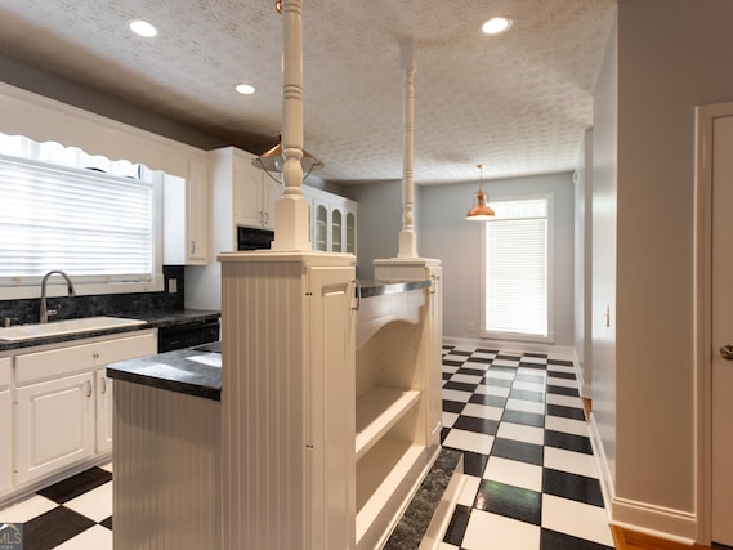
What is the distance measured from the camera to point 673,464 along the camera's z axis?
6.16 feet

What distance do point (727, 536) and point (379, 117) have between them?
10.9ft

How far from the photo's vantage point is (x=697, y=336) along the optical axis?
181 cm

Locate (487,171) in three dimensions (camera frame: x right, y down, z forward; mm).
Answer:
(1608, -1376, 5338)

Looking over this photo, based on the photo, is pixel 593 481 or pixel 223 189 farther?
pixel 223 189

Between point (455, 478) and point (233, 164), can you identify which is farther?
point (233, 164)

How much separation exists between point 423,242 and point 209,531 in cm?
550

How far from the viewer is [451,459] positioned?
7.31 ft

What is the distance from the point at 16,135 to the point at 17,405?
150cm

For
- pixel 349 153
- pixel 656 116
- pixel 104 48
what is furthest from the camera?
pixel 349 153

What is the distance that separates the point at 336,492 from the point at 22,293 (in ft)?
8.58

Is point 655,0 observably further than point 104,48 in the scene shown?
No

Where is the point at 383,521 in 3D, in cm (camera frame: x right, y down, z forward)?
(6, 96, 154)

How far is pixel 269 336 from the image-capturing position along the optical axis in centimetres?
102

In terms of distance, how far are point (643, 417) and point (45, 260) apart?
369 cm

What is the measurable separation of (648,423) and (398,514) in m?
1.26

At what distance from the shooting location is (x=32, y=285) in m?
2.57

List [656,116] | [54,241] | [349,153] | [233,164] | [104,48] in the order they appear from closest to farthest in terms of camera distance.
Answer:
[656,116], [104,48], [54,241], [233,164], [349,153]

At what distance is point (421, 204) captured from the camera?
6.31m

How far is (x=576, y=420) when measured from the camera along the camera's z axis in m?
3.25

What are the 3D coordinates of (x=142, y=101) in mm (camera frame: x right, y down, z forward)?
(-1716, -1330, 2964)

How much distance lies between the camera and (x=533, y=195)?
560cm

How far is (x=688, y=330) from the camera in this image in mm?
1839
